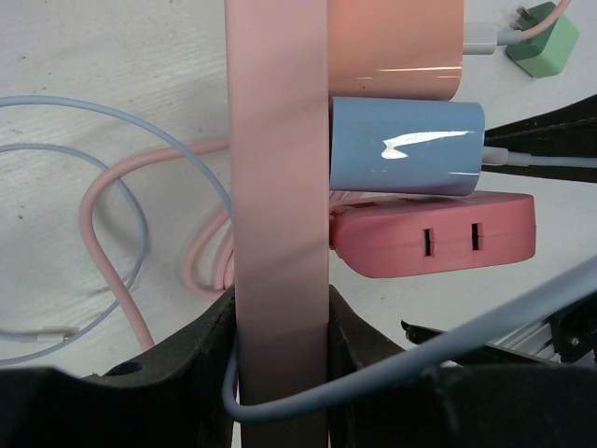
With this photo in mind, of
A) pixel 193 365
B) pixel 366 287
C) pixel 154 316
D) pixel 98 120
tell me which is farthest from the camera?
pixel 366 287

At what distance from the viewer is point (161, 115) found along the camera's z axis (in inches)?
8.99

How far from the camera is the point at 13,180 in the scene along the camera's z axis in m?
0.209

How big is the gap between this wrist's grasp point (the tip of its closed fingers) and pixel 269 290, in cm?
4.8

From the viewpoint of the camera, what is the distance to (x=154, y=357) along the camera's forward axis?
0.077m

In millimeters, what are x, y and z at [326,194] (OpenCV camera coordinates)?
(6, -9, 97)

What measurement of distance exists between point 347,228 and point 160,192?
0.587ft

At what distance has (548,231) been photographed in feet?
1.226

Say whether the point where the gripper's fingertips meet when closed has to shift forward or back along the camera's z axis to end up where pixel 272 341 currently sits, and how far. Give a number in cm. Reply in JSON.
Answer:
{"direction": "back", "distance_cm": 4.5}

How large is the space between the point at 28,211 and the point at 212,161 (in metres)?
0.112

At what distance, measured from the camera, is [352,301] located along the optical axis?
1.006ft

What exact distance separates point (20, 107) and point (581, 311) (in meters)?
0.534

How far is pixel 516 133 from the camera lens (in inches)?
4.62

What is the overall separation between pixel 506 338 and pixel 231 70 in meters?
0.403

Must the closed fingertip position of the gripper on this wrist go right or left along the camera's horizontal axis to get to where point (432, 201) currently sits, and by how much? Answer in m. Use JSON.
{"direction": "right", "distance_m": 0.044}

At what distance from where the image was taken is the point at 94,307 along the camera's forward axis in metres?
0.238

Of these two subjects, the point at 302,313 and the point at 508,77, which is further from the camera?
the point at 508,77

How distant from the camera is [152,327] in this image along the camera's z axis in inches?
9.97

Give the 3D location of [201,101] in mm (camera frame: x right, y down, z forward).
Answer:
(-67, -82, 235)

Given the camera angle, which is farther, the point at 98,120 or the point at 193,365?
the point at 98,120

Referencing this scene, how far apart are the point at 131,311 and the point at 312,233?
19.8 centimetres

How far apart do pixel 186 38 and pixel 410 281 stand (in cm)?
25.6

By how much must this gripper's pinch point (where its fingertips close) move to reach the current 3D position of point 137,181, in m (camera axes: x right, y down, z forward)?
(-0.099, -0.054, 0.083)

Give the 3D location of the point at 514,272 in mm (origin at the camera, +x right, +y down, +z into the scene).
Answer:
(214, 46, 368)

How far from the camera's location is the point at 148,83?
22.2cm

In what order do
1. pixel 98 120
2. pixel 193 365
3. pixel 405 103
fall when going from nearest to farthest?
pixel 193 365, pixel 405 103, pixel 98 120

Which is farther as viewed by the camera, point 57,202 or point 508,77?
point 508,77
